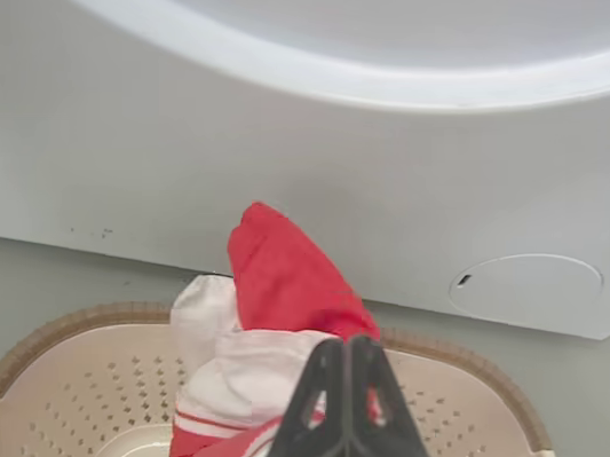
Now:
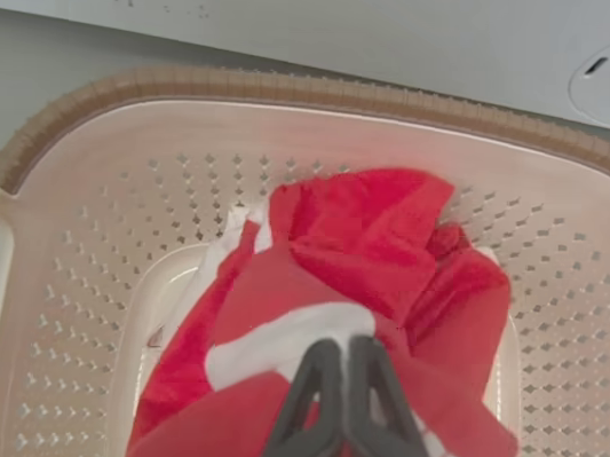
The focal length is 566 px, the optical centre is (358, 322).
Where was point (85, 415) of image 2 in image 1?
out of view
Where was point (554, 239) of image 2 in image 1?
[439, 416]
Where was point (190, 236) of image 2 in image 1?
[139, 419]
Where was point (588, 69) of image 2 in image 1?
[459, 281]
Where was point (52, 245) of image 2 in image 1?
[23, 435]
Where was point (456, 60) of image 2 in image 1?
[360, 275]
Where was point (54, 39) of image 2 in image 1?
[37, 257]
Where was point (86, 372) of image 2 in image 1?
out of view
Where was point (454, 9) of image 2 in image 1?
[353, 245]
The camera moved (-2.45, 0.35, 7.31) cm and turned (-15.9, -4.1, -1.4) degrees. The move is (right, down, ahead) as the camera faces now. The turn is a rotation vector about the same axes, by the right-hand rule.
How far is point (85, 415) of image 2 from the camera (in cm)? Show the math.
Same point in image 1: out of view, so can't triangulate
Estimated depth ≈ 30.2 cm
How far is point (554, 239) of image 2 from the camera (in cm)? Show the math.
Same point in image 1: (439, 416)
Lens distortion: small
Corrected for the turn = (439, 416) rotated by (15.9, 4.1, 1.4) degrees = (480, 260)
Shift in x = 480 - 554 = -74 px
Pixels from centre = 480 - 358 = 122 px
Depth = (focal length × move right - pixels from centre × move ahead) / shift = (566 × (-2.45) - 122 × 7.31) / (-74) = (-1386.7 - 891.82) / (-74) = -2278.52 / (-74) = 30.8 cm
